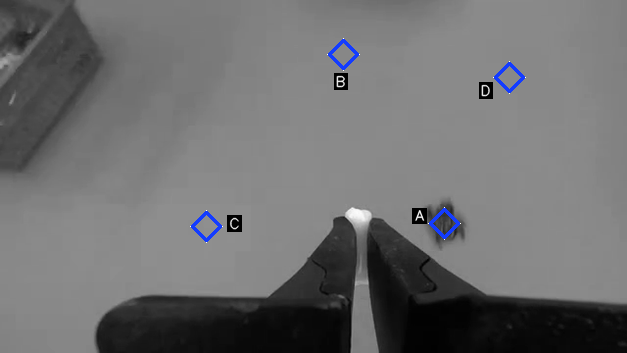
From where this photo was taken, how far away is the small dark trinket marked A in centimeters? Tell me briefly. 22.4 cm, roughly.
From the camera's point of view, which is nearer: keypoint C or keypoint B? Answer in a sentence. It's keypoint C.
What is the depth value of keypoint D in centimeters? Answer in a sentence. It's 26.2 cm away.
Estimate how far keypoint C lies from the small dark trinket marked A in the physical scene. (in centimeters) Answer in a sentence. I get 17.0 cm.
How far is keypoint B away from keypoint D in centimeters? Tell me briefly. Estimated: 14.0 cm.
